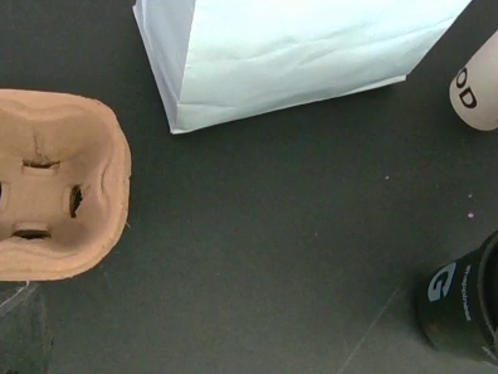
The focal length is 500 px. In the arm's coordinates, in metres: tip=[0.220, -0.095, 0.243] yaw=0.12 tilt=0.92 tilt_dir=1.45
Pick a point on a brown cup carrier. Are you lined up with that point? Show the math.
Brown cup carrier: at (3, 183)
Going straight down, the gripper lands at: (158, 358)
Error right in the picture ~ -0.106 m
Error up in the picture ~ 0.095 m
Picture right, in the arm's axes = (cos(yaw), sin(yaw)) = (cos(0.12), sin(0.12)) = (0.993, 0.120)
Picture up, in the arm's axes = (-sin(yaw), cos(yaw)) = (-0.120, 0.993)
Move = error right * picture right + error up * picture up = -0.106 * (0.993, 0.120) + 0.095 * (-0.120, 0.993) = (-0.117, 0.082) m
New position = tip + move = (0.220, -0.095) + (-0.117, 0.082) = (0.103, -0.013) m
Length of the move = sqrt((-0.117)**2 + 0.082**2) = 0.143 m
Lined up (within 0.02 m)? 0.143 >= 0.02, so no
